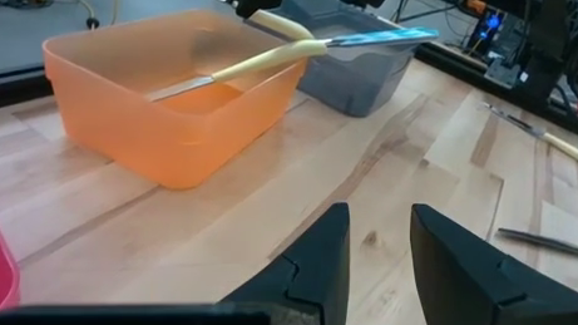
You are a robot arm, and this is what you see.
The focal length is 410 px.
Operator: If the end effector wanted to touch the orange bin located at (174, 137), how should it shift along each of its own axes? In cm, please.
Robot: Left 11.7 cm, down 2.4 cm, forward 14.3 cm.
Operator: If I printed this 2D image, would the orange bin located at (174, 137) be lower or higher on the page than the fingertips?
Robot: Higher.
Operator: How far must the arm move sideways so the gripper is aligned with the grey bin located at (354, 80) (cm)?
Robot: Left 0.1 cm.
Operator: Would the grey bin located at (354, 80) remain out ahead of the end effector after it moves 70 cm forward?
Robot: No.
